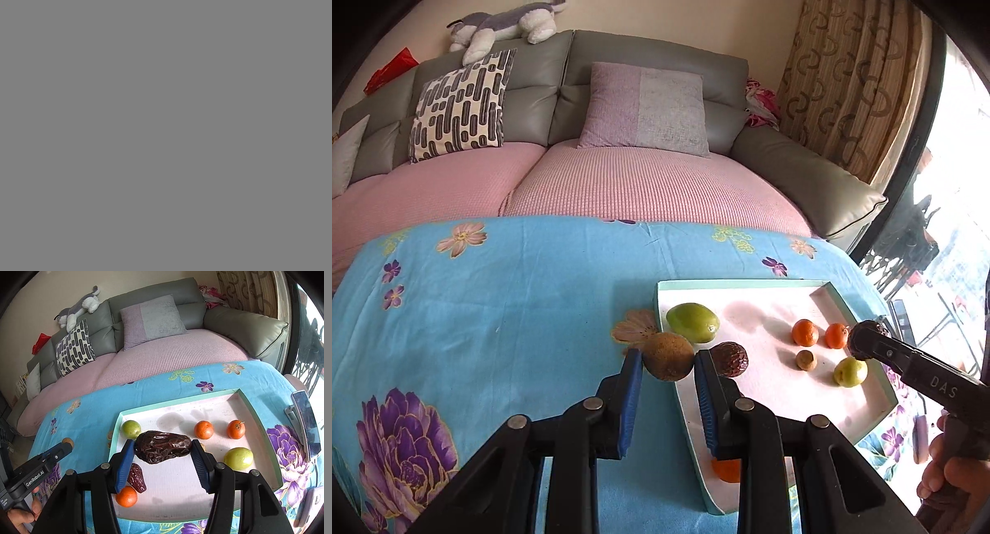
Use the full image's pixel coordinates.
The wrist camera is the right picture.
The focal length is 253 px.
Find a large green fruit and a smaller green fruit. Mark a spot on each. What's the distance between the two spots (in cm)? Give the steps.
Large green fruit: at (693, 322), depth ~ 23.4 cm
Smaller green fruit: at (850, 370), depth ~ 22.4 cm
Difference across the image ~ 19.9 cm
Depth difference = 23.4 - 22.4 = 1.0 cm
Distance = sqrt(difference across the image**2 + depth difference**2) = sqrt(19.9**2 + 1.0**2) = 19.9 cm
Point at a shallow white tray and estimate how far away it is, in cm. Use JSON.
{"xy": [750, 283], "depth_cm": 30.2}
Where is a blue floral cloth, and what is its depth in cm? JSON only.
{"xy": [496, 311], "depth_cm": 22.5}
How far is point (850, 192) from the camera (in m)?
0.535
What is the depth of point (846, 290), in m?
0.393
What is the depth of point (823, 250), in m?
0.485
